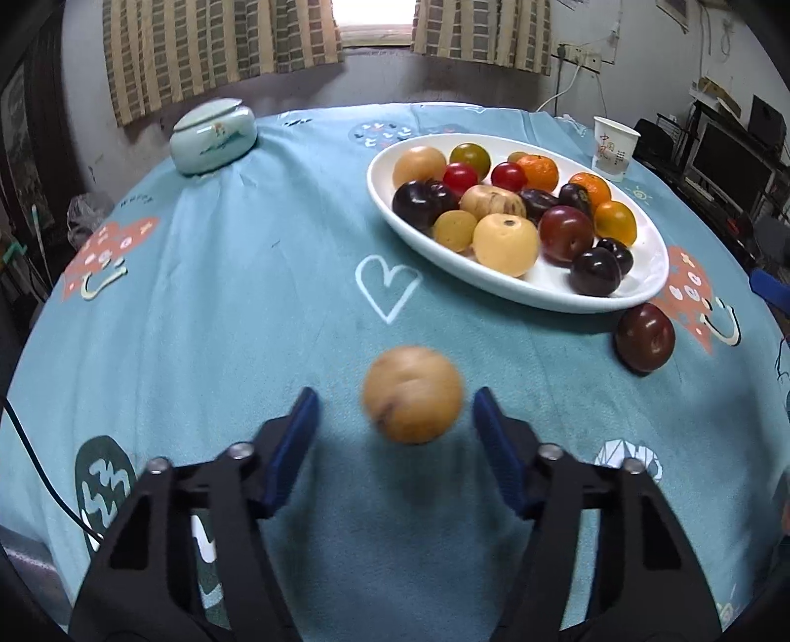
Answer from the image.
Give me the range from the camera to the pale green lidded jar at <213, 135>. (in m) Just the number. 0.292
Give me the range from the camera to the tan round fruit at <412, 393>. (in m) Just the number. 0.103
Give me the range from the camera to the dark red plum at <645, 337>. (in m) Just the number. 0.122
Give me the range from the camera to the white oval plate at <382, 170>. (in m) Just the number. 0.224
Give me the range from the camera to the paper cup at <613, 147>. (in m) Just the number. 0.285
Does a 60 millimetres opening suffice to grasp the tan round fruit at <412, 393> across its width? Yes
